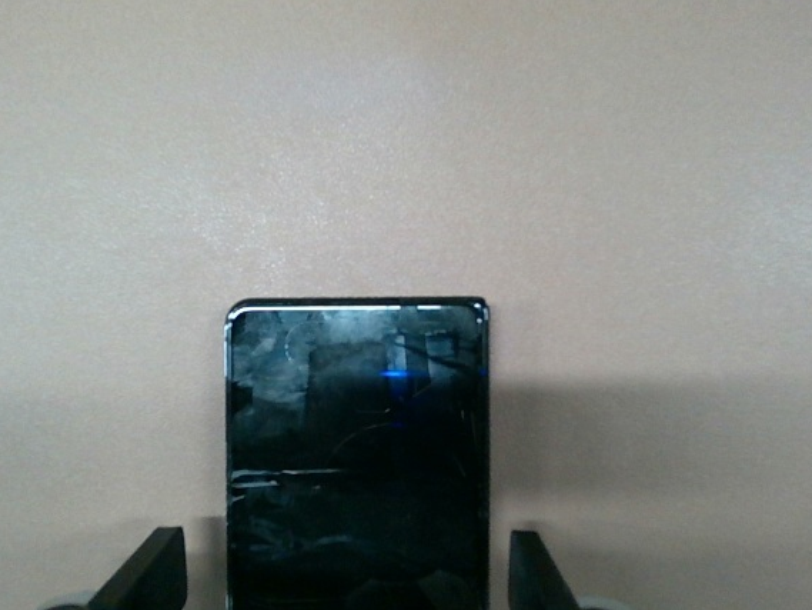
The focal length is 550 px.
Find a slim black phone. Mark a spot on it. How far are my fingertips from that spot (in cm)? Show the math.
Where the fingertips would meet: at (352, 545), depth ≈ 16.4 cm
Slim black phone: at (358, 466), depth ≈ 14.7 cm
Forward = object depth − fingertip depth = 14.7 − 16.4 = -1.7 cm
Right of the fingertips ≈ 0.3 cm
Down from the fingertips ≈ -2.7 cm
Total distance = √(forward² + right² + down²) = √((-1.7)² + 0.3² + (-2.7)²) = 3.2 cm
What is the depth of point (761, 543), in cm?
15.7
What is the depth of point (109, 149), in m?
0.160
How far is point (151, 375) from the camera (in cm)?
16.1
